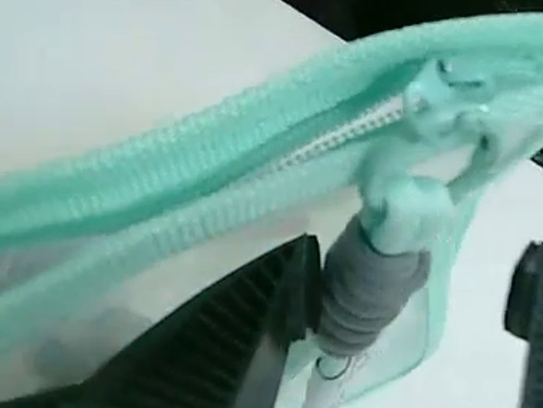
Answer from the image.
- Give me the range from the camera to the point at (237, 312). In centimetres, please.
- 11.2 centimetres.
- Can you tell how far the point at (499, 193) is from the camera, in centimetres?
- 38.5 centimetres.
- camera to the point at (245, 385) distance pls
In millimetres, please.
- 98 millimetres.
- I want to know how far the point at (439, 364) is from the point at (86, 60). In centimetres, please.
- 25.0 centimetres.
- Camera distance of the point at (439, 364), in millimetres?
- 317 millimetres.
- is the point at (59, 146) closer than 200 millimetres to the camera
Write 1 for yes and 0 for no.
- 0
